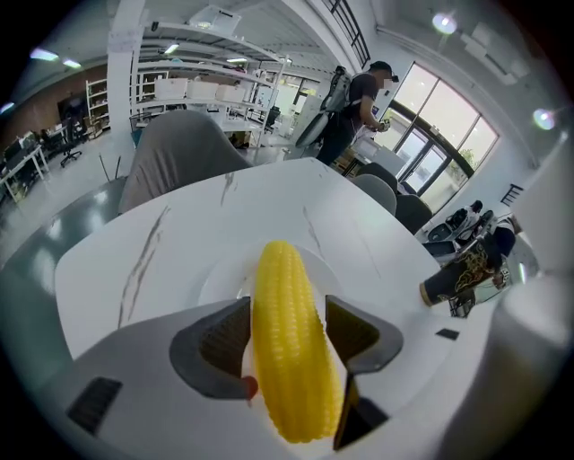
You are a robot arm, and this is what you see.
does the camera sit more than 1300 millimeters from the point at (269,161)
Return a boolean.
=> true
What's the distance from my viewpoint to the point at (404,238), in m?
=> around 0.360 meters
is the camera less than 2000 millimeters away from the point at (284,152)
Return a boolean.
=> false
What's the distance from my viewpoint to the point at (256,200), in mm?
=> around 216 millimeters
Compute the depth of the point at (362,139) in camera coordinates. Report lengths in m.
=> around 1.519 meters
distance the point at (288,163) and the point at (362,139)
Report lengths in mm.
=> around 1875 millimeters
